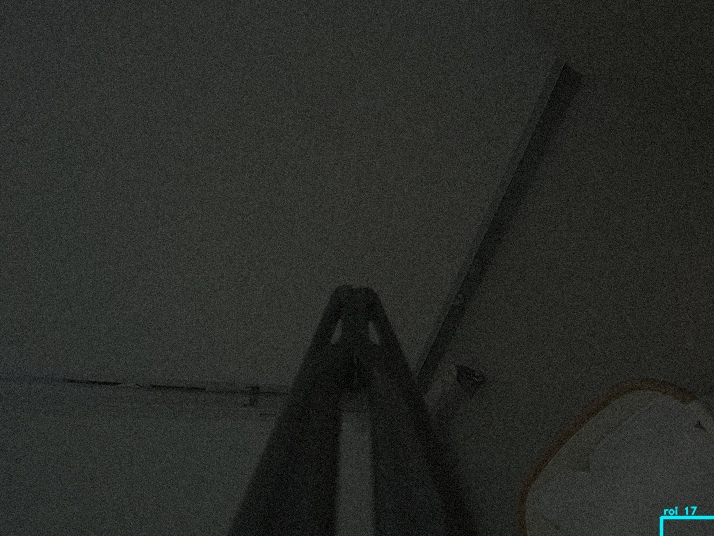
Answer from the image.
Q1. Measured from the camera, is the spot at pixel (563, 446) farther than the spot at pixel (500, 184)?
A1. No

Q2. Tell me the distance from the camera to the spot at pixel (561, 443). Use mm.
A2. 419 millimeters

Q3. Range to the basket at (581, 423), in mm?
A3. 401 millimeters

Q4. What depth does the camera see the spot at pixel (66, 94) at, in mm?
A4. 505 millimeters

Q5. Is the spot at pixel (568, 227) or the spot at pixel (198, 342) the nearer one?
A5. The spot at pixel (568, 227)

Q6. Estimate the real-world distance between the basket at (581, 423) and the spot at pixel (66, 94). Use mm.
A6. 804 millimeters

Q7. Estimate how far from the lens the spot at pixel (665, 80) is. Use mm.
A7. 240 millimeters

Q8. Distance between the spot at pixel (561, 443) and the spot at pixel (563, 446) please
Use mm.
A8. 5 millimeters

